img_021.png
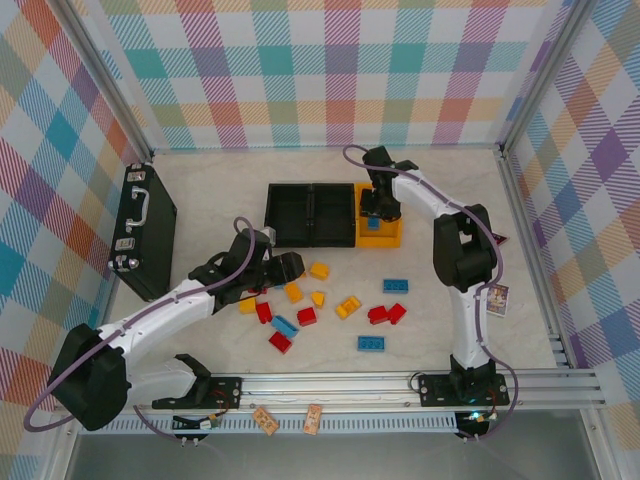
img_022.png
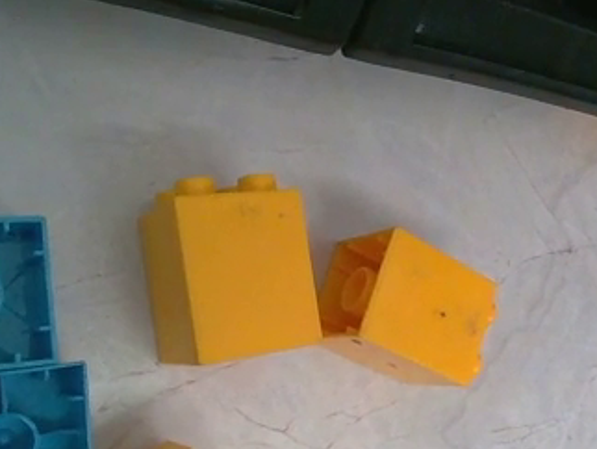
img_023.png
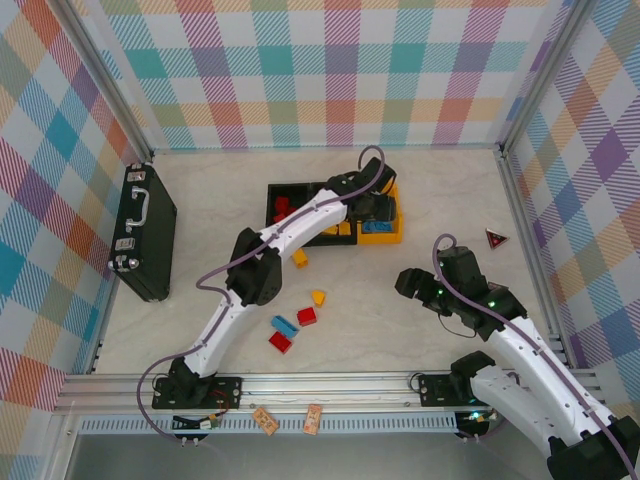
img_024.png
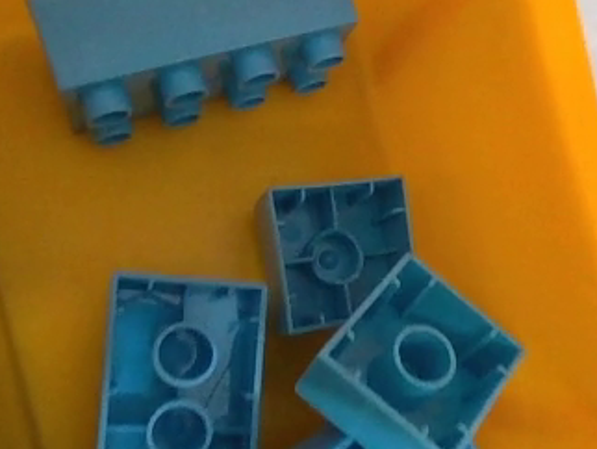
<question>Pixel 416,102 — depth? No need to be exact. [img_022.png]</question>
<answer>I'd say 24cm.</answer>
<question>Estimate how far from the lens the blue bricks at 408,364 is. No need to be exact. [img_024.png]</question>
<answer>Depth: 14cm.</answer>
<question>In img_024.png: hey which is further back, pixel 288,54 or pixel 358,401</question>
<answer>Probably pixel 288,54.</answer>
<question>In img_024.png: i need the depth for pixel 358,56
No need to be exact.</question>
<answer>Estimated at 19cm.</answer>
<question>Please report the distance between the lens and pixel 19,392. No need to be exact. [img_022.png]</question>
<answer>Around 16cm.</answer>
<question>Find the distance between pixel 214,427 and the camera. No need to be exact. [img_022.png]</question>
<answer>About 19cm.</answer>
